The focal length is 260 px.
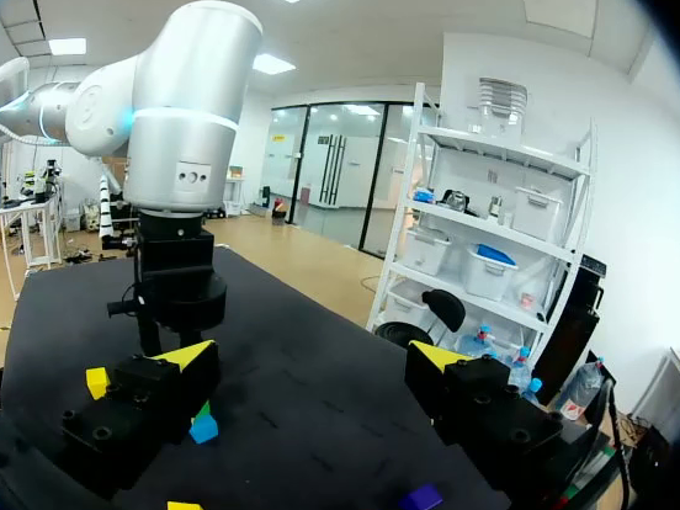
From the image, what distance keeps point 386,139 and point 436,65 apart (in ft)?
4.221

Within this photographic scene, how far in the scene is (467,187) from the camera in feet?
5.572

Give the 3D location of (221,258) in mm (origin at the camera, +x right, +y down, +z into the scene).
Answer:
(-354, 10, 721)

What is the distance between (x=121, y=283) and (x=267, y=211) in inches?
171.28

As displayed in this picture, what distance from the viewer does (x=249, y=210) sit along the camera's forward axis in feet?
15.485

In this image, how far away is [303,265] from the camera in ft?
9.497

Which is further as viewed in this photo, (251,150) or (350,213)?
(251,150)

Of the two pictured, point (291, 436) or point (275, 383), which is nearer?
point (291, 436)

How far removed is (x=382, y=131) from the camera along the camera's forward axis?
3.297 m

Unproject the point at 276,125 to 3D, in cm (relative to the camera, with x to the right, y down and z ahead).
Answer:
(-119.2, -252.6, 449.1)

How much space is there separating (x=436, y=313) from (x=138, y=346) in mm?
1242

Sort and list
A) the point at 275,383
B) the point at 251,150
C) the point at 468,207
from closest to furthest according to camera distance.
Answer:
1. the point at 275,383
2. the point at 468,207
3. the point at 251,150

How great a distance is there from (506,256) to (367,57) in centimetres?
285.4

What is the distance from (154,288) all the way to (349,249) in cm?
368.8

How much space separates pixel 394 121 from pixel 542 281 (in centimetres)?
275.0

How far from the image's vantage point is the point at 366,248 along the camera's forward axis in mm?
3794

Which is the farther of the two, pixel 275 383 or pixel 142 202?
pixel 275 383

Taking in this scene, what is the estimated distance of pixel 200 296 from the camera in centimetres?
18.0

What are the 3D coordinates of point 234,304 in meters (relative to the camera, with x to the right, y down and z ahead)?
(-0.220, 0.106, 0.509)

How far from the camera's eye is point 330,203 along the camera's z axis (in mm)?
4030

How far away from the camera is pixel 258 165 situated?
4699 millimetres

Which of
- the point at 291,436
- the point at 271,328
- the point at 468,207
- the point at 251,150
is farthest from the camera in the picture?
the point at 251,150

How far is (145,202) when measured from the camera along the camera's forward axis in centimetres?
14.8
